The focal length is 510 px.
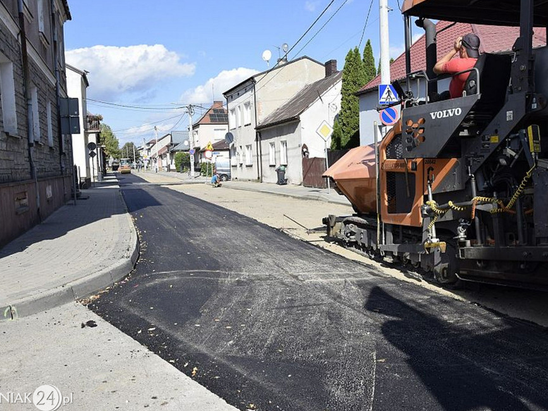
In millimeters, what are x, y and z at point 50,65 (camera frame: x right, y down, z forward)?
(-7364, -4612, 17012)

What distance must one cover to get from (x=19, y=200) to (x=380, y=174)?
703 centimetres

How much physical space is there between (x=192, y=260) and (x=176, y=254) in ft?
2.04

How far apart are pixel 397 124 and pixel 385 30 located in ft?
23.5

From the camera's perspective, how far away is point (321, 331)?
4.67m

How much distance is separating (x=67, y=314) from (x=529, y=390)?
4.36 metres

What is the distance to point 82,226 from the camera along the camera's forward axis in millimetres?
11325

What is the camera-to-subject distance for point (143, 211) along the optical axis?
52.0 feet

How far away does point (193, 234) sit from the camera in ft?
35.4

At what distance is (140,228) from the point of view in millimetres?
11903

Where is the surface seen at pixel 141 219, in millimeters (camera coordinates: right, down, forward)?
(-3507, 375, 13610)

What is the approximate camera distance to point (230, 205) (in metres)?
17.9

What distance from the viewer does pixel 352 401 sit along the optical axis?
330 cm

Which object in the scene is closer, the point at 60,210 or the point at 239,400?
the point at 239,400

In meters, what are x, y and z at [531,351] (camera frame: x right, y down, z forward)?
(2.06, 1.17, 4.04)

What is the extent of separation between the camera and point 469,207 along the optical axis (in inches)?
210

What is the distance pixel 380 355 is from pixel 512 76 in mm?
2827

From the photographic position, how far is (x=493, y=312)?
5.06 metres

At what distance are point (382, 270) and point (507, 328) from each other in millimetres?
2601

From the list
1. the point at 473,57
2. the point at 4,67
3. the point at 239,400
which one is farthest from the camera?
the point at 4,67

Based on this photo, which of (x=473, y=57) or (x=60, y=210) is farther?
(x=60, y=210)

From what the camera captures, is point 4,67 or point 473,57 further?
point 4,67

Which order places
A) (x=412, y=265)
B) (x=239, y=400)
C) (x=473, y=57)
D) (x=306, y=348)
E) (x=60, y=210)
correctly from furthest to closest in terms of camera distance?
1. (x=60, y=210)
2. (x=412, y=265)
3. (x=473, y=57)
4. (x=306, y=348)
5. (x=239, y=400)
